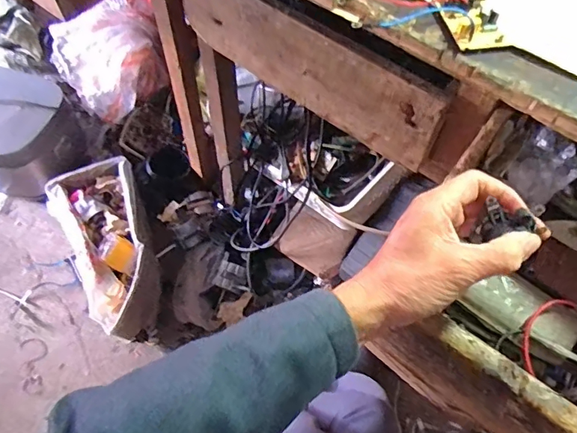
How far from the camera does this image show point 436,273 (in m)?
0.331

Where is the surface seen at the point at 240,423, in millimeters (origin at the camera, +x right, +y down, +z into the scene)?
(-31, 131, 316)

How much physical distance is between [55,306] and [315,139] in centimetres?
71.7

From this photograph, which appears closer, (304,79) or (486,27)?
(486,27)

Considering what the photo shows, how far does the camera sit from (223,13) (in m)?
0.613

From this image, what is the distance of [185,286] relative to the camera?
1143 mm

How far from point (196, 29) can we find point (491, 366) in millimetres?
582

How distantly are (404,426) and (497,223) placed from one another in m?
0.816

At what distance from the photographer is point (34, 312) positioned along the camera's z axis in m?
1.096

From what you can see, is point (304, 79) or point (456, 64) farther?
point (304, 79)

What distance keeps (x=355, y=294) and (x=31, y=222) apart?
3.598ft

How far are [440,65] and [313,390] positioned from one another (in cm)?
29.4

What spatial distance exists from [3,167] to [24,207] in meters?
0.114

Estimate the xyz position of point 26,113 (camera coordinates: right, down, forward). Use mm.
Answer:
(-582, -232, 1035)

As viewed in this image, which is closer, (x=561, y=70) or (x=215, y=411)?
(x=215, y=411)

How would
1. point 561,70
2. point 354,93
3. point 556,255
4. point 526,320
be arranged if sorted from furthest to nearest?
point 354,93 → point 556,255 → point 526,320 → point 561,70

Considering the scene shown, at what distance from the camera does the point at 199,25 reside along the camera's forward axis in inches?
26.40

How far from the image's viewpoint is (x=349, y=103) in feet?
1.892

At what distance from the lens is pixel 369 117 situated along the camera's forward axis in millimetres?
569

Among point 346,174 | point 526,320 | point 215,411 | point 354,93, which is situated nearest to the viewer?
point 215,411

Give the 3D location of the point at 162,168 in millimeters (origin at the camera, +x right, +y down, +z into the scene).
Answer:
(-319, -126, 1186)

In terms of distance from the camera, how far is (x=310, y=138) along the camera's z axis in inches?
36.46

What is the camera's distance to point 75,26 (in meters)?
1.135
